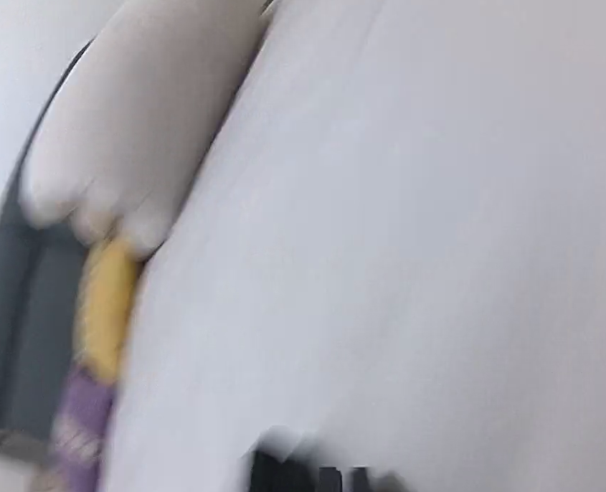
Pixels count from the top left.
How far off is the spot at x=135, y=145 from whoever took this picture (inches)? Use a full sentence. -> In camera coordinates, the spot at x=135, y=145 has a depth of 30.8 in.
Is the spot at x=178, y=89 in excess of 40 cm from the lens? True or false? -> True
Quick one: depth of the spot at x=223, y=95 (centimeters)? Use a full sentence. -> Along the camera's viewing axis, the spot at x=223, y=95 is 86.2 cm out.
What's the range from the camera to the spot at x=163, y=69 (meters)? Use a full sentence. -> The range from the camera to the spot at x=163, y=69 is 0.802 m.
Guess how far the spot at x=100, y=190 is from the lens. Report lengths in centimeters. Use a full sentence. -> In this image, the depth of the spot at x=100, y=190 is roughly 77.7 cm.
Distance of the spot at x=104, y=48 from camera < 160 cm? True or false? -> True
